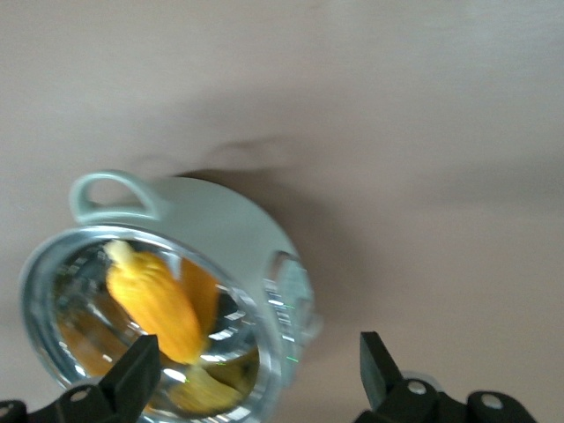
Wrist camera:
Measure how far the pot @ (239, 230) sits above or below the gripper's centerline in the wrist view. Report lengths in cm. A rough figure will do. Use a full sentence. To line the gripper up with the pot @ (239, 230) in its own frame, it must move 3 cm up.
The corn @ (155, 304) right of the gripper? no
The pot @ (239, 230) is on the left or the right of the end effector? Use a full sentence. To reach the pot @ (239, 230), the hand has to go left.
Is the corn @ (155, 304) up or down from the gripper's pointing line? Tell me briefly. Move the gripper down.
